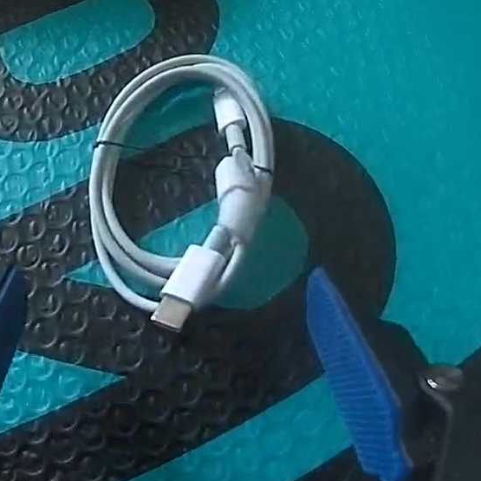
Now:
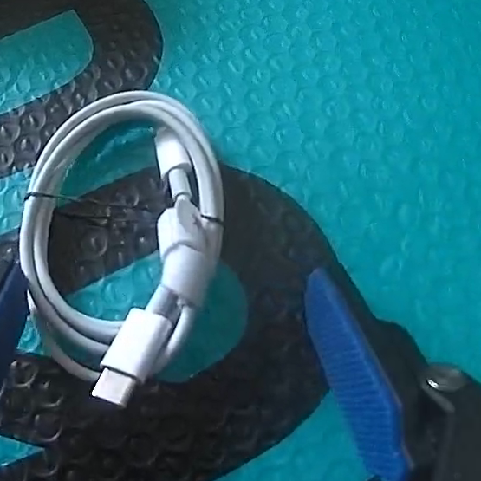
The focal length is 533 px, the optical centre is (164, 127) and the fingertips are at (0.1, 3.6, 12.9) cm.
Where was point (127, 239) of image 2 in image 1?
[197, 184]
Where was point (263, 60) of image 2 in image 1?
[311, 28]
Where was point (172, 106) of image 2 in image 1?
[229, 68]
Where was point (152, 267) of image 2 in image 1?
[217, 207]
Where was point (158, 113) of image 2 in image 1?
[216, 75]
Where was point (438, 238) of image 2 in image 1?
[468, 182]
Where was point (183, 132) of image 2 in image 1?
[239, 91]
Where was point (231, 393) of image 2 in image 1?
[272, 331]
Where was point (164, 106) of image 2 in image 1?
[222, 68]
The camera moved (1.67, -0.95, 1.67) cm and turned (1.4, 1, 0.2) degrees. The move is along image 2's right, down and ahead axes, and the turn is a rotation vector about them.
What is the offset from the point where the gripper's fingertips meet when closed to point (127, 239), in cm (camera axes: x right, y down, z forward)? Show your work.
Same point in image 1: (197, 184)
Lens distortion: small
Corrected for the turn = (197, 184) rotated by (-1.4, -1, -0.2) degrees = (188, 197)
Parallax in x = 188 − 127 = 61 px
Pixels from centre = 188 − 164 = 24 px
Depth = (focal length × move right − pixels from centre × move ahead) ÷ parallax = (533 × 1.67 − 24 × 1.67) ÷ 61 = (890.11 − 40.08) ÷ 61 = 850.03 ÷ 61 = 13.9 cm
Right of the camera = (x − centre x) × depth ÷ focal length = (127 − 164) × 13.9 ÷ 533 = -1.0 cm
Down from the camera = (y − centre y) × depth ÷ focal length = (239 − 127) × 13.9 ÷ 533 = 2.9 cm
Offset = (right, down, depth) − fingertips = (-1.0, 2.9, 13.9) − (0.1, 3.6, 12.9) = (-1.1, -0.7, 1.0) cm
Is that point where the fingertips would close? maybe
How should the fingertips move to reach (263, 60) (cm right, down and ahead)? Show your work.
Same point in image 1: (311, 28)
Lens distortion: too large to triangulate
Depth ≈ 16.8 cm
Right of the camera = (x − centre x) × depth ÷ focal length = (263 − 164) × 16.8 ÷ 533 = 3.1 cm
Down from the camera = (y − centre y) × depth ÷ focal length = (60 − 127) × 16.8 ÷ 533 = -2.1 cm
Offset = (right, down, depth) − fingertips = (3.1, -2.1, 16.8) − (0.1, 3.6, 12.9) = (3.0, -5.7, 3.9) cm
Is that point where the fingertips would close? no
